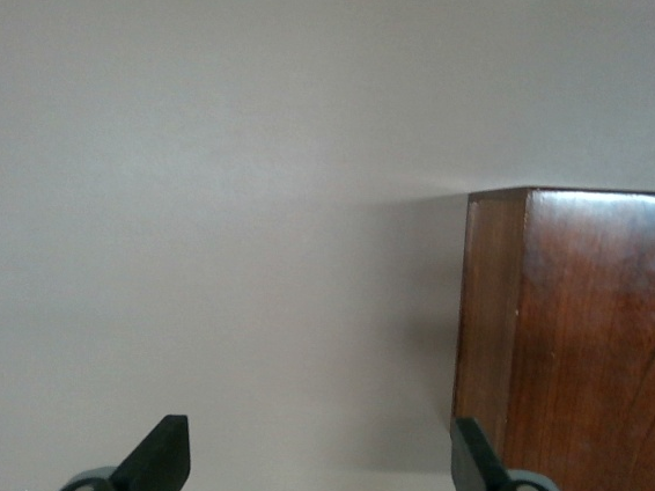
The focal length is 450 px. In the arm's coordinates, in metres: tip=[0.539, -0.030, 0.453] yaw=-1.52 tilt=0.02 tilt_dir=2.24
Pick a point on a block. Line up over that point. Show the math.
Block: pixel (584, 365)
Spot straight below the gripper: (348, 282)
Offset right in the image ≈ 0.224 m
Offset up in the image ≈ -0.055 m
Image right, in the arm's axes = (cos(yaw), sin(yaw)) = (cos(-1.52), sin(-1.52)) = (0.051, -0.999)
Image up, in the arm's axes = (-sin(yaw), cos(yaw)) = (0.999, 0.051)
Move = offset right × image right + offset up × image up = 0.224 × (0.051, -0.999) + (-0.055) × (0.999, 0.051) = (-0.044, -0.227) m
Goal = tip + move = (0.539, -0.030) + (-0.044, -0.227) = (0.495, -0.257) m
Distance to move = √((-0.044)² + (-0.227)²) = 0.231 m
Lined up before moving (within 0.02 m)? 0.231 ≥ 0.02, so no
